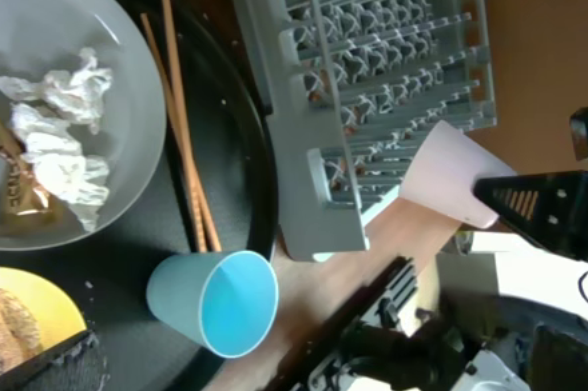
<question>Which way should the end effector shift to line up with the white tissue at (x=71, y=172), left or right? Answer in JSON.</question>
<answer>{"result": "left"}</answer>
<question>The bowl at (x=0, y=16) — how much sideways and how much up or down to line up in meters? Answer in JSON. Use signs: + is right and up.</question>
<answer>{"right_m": -0.198, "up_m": 0.057}</answer>
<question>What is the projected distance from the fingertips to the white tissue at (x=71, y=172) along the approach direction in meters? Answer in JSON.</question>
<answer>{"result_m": 0.176}</answer>
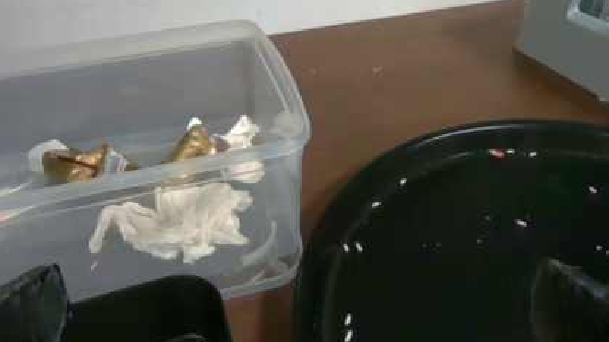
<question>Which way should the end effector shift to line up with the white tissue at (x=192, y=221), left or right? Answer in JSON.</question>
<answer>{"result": "left"}</answer>
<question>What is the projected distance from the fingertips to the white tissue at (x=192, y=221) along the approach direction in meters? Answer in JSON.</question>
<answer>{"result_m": 0.147}</answer>
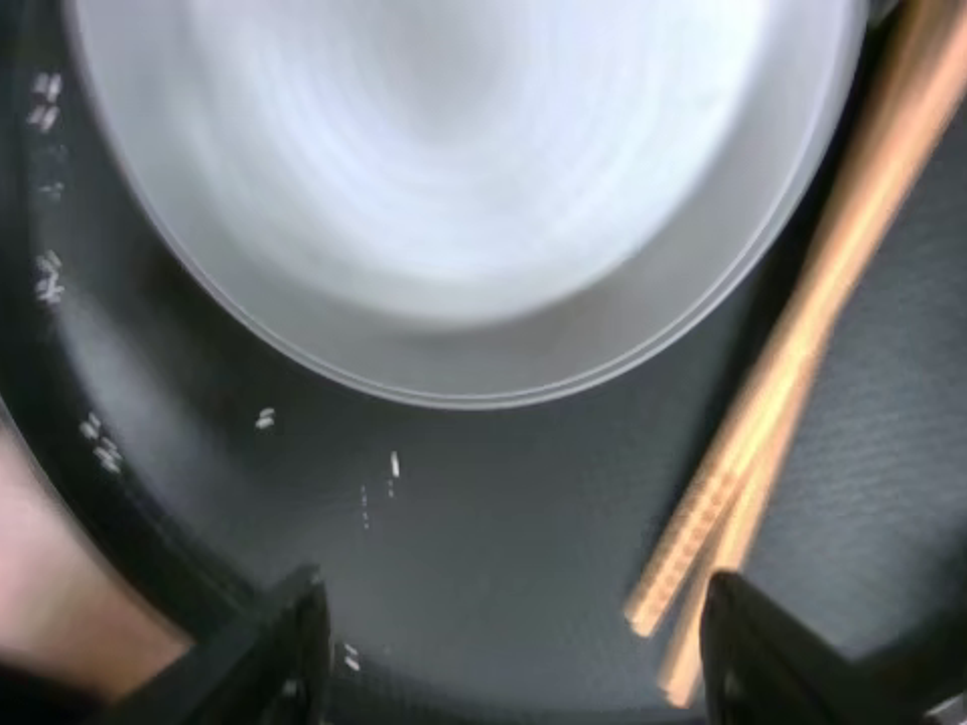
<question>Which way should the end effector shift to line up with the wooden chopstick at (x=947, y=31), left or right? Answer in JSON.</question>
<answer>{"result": "right"}</answer>
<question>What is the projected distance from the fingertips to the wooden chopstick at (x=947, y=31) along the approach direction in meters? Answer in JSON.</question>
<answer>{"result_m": 0.083}</answer>
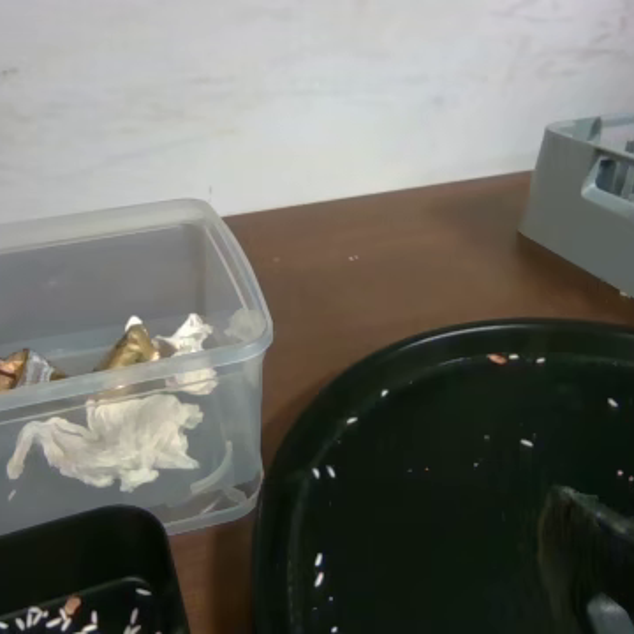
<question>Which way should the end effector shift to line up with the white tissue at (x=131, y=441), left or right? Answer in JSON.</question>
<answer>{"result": "left"}</answer>
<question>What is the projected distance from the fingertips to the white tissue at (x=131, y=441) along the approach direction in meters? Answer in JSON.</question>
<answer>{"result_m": 0.147}</answer>
